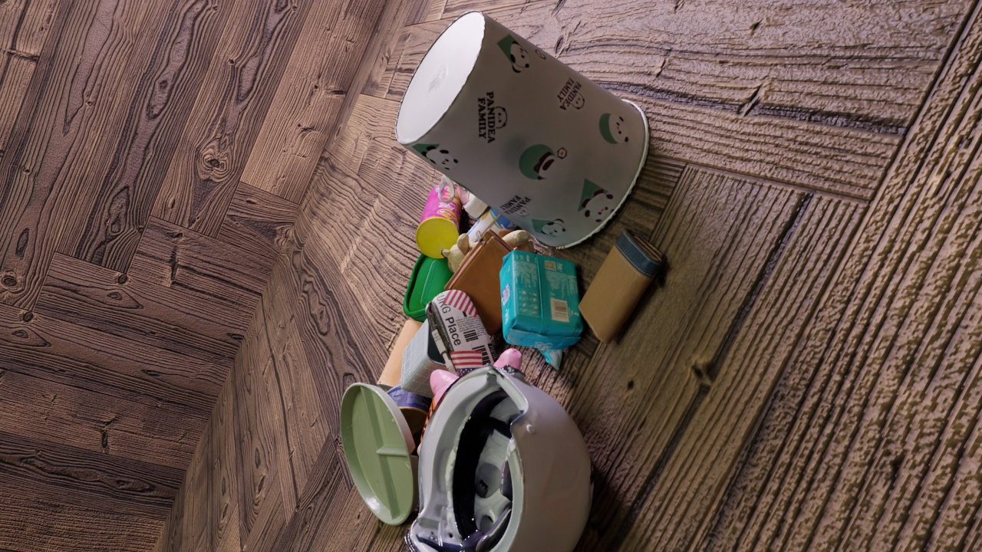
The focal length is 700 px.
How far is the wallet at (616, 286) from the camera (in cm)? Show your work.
Edges: (648, 242), (590, 329)
Real size ≈ 12.0 cm
Size in the image = √((648 - 590)² + (329 - 242)²) = 105 px
Distance = focal length × real size / size in the image = 700 × 12.0 / 105 = 80.0 cm
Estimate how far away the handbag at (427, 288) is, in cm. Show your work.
Edges: (443, 257), (410, 317)
Real size ≈ 11.8 cm
Size in the image = √((443 - 410)² + (317 - 257)²) = 68 px
Distance = focal length × real size / size in the image = 700 × 11.8 / 68 = 121.5 cm
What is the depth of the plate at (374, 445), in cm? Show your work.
Edges: (362, 382), (398, 524)
Real size ≈ 23.3 cm
Size in the image = √((398 - 362)² + (524 - 382)²) = 146 px
Distance = focal length × real size / size in the image = 700 × 23.3 / 146 = 111.7 cm
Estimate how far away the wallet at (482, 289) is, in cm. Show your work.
Edges: (495, 233), (446, 290)
Real size ≈ 10.9 cm
Size in the image = √((495 - 446)² + (290 - 233)²) = 75 px
Distance = focal length × real size / size in the image = 700 × 10.9 / 75 = 101.7 cm
